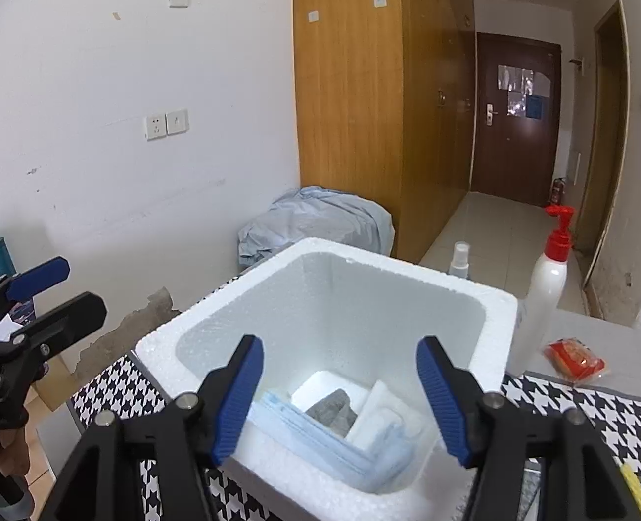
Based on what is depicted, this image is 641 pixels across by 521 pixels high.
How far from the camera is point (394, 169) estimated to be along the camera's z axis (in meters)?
1.311

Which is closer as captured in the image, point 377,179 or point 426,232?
point 377,179

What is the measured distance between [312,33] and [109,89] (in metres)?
0.990

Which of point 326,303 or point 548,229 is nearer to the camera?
point 326,303

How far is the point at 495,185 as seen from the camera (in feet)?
10.308

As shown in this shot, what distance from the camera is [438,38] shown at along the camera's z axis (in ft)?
4.510

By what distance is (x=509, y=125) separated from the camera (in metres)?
2.732

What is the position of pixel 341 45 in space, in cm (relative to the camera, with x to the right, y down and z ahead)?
(8.1, -100.0, 115.0)

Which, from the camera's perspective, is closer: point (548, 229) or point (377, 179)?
point (377, 179)

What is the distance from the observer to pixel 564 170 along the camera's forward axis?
8.305 ft

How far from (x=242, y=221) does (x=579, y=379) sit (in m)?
1.356

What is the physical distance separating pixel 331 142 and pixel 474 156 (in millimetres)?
2556

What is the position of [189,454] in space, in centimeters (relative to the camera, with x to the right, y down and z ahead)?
(-3.1, 4.4, 5.5)

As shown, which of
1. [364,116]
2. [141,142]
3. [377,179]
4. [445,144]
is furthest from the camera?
[445,144]

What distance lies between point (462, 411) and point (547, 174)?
3.820 m

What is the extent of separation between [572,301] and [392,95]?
1.626m

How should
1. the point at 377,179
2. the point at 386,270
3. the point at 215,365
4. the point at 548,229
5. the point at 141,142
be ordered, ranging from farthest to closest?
the point at 548,229, the point at 377,179, the point at 141,142, the point at 386,270, the point at 215,365

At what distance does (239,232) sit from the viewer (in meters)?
1.377

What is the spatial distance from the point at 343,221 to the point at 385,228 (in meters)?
0.209

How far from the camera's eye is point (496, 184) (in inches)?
123.05

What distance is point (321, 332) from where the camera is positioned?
0.907 feet

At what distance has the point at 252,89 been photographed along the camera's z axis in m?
1.182

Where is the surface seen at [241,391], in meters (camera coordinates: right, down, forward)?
(-0.026, 0.042, 0.089)
